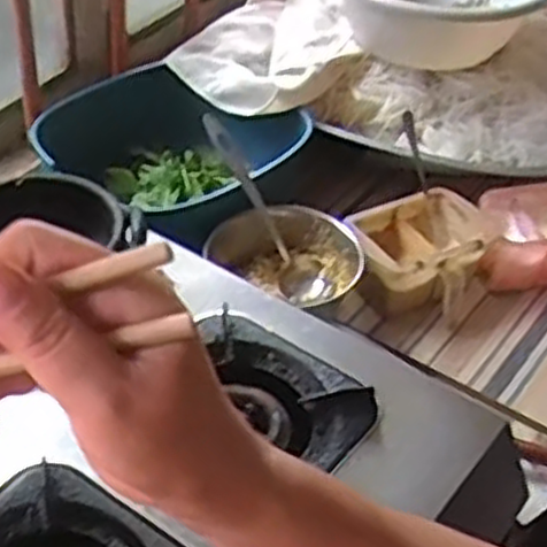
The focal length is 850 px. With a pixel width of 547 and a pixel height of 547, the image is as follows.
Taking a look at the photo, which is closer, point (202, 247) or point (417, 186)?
point (202, 247)

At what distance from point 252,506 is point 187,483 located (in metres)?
0.030

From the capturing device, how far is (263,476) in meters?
0.293

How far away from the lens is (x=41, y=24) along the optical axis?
107.4 centimetres

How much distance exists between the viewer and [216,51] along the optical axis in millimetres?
1169

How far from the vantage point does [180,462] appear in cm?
26.5

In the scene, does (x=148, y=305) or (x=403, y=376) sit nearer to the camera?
(x=148, y=305)

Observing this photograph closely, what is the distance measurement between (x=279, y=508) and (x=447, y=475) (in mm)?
442

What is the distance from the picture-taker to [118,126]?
1155 mm

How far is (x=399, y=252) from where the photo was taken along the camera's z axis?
0.973 m

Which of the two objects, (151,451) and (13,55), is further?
(13,55)

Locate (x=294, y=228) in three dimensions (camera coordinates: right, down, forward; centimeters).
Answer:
(2.0, -4.7, 96.6)

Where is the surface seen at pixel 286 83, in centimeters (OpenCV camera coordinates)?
(1.1, -22.1, 106.4)

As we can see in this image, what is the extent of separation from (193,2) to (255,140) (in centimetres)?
30.0

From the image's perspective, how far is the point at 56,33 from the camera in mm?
1088

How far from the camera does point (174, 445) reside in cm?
26.2

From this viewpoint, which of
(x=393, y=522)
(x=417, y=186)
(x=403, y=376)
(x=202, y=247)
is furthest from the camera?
(x=417, y=186)

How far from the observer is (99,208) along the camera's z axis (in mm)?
782

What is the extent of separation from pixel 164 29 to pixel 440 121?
417 mm

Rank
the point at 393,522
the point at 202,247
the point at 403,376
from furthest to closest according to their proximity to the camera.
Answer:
the point at 202,247
the point at 403,376
the point at 393,522

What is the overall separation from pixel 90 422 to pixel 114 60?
95.3 cm

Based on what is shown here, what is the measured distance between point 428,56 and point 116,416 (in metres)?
0.955

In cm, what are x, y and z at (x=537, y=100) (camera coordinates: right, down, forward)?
(30.6, -19.8, 110.7)
